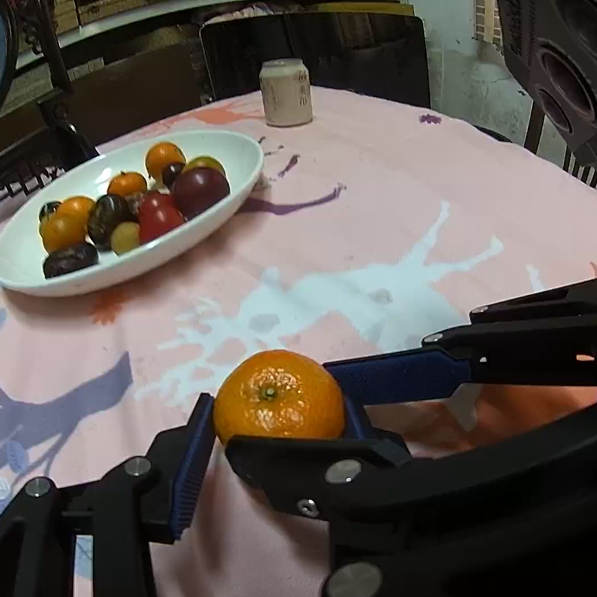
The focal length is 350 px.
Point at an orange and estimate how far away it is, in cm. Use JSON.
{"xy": [278, 393], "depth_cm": 10.7}
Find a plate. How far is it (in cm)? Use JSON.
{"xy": [17, 255], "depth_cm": 24.4}
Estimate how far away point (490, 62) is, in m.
0.963
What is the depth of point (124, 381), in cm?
16.4
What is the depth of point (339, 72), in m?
1.718
